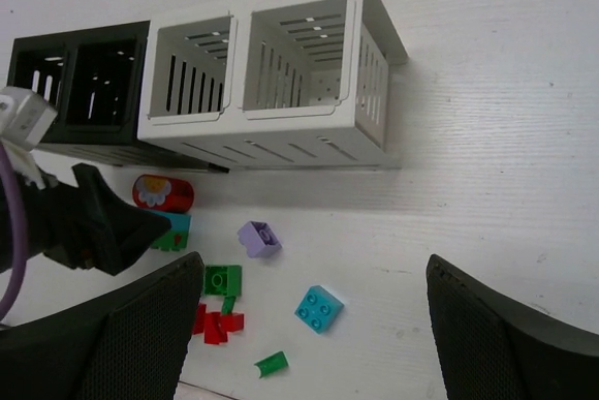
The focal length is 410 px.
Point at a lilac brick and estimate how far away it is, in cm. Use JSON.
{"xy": [258, 239], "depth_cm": 39.1}
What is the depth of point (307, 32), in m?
0.317
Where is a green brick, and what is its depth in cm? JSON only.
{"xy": [221, 278], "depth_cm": 41.9}
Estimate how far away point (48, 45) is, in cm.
38.4
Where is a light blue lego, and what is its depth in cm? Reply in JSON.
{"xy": [320, 308], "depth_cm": 37.1}
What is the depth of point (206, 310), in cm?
44.7
